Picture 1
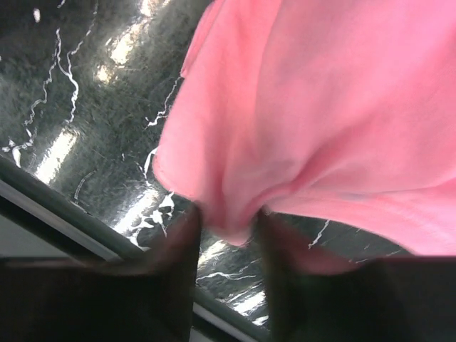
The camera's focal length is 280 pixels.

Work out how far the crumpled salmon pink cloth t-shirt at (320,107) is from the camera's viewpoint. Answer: 11.8 centimetres.
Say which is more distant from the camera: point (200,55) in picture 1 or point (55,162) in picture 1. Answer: Point (55,162) in picture 1.
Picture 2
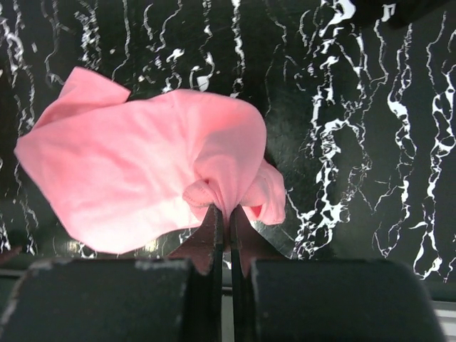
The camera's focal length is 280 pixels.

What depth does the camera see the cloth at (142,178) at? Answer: 35.4 centimetres.
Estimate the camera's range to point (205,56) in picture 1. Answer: 11.3 centimetres.
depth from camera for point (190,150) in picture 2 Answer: 33.3 centimetres.
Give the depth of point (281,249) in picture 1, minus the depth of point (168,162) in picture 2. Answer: -26.4 centimetres.
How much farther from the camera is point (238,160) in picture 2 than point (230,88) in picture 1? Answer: 3.7 centimetres.
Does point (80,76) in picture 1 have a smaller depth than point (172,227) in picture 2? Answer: Yes.
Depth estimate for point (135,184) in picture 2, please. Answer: 35.5 centimetres.
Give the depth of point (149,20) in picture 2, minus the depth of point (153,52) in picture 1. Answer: 22.1 centimetres.
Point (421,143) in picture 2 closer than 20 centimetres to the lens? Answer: No.
